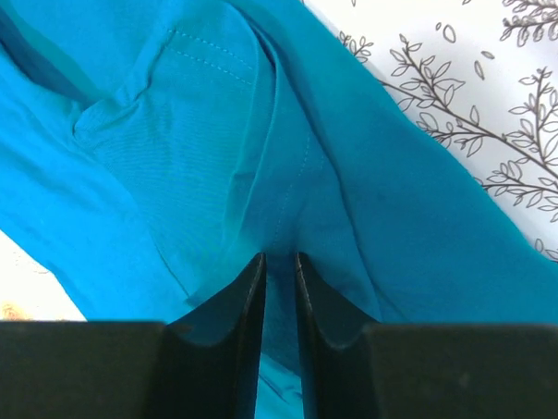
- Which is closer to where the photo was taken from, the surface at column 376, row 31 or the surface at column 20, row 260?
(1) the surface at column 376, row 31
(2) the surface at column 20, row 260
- 1
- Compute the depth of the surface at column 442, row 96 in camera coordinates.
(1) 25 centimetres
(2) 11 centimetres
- 2
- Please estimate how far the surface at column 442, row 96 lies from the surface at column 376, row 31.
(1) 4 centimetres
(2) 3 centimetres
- 2
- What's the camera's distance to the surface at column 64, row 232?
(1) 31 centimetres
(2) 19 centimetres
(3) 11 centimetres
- 2
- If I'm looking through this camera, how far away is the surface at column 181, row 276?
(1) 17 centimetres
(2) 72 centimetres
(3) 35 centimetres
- 1
